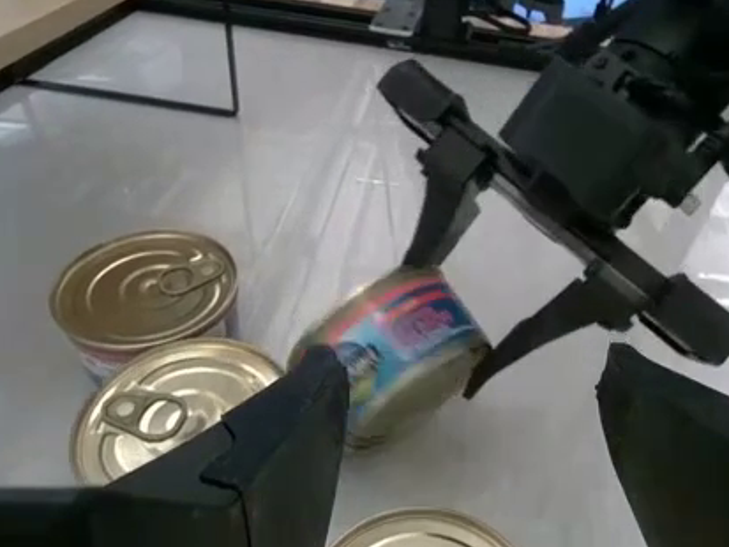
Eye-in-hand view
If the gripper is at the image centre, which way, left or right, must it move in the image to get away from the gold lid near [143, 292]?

Right

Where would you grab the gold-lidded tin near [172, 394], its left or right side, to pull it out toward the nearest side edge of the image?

Left

